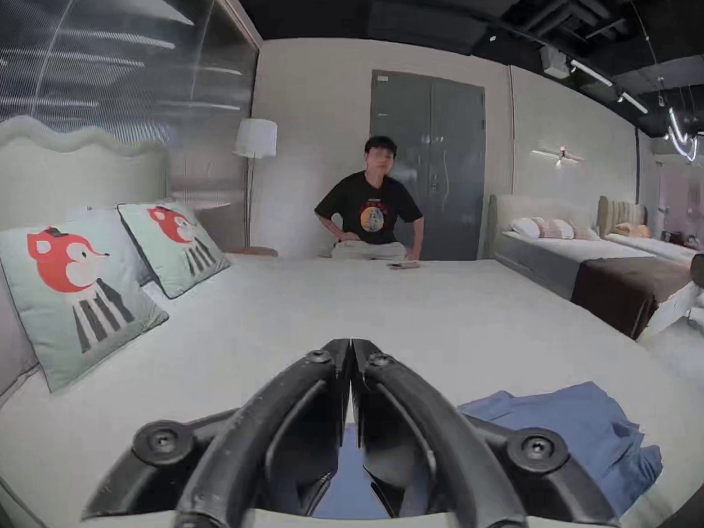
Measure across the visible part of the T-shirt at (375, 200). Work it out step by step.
Actual size ≈ 43.0 cm
Edge pixels: (355, 233), (390, 177)
Apparent size = √((390 - 355)² + (233 - 177)²) = 66 px
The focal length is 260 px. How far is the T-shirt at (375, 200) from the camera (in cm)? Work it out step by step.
Distance = focal length · actual size / apparent size = 260 · 43.0 / 66 = 169.4 cm
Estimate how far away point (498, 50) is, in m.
2.572
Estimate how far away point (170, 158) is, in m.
1.322
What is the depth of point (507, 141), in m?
2.798
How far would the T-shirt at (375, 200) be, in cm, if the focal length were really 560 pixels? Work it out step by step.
Distance = focal length · actual size / apparent size = 560 · 43.0 / 66 = 364.8 cm
